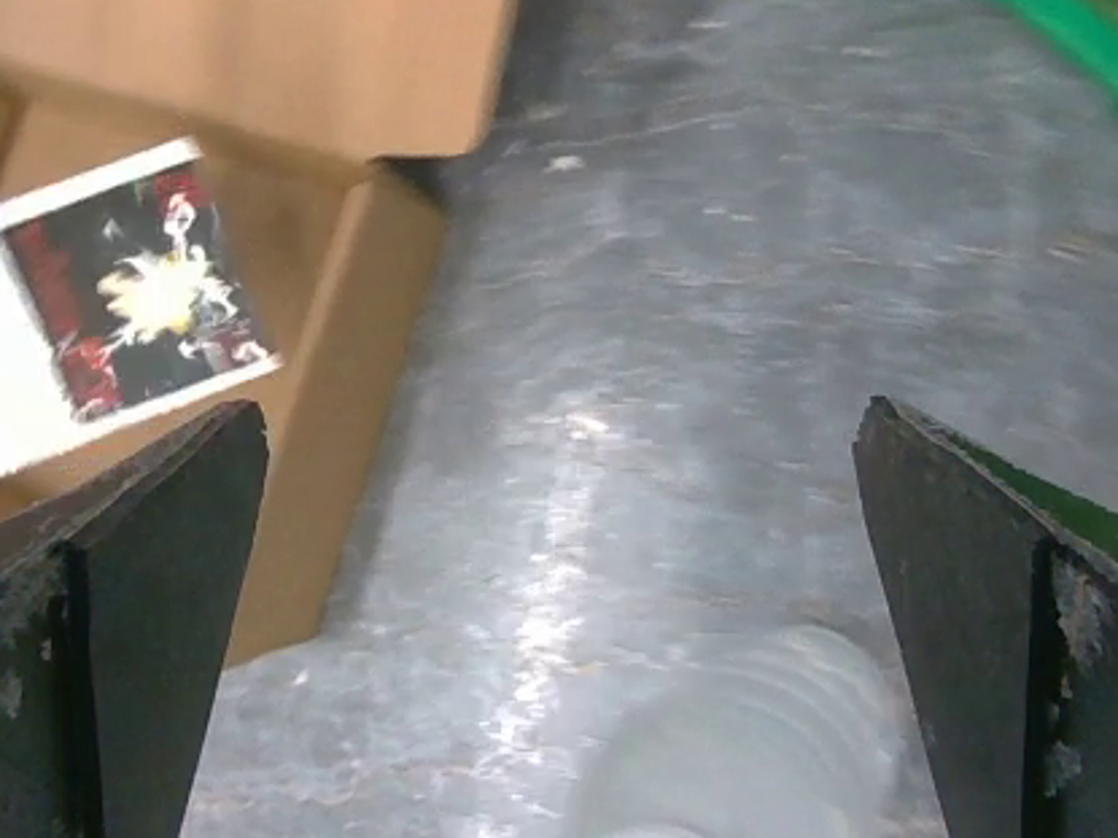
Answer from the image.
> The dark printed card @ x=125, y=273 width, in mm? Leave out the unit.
74
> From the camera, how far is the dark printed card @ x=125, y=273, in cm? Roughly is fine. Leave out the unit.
39
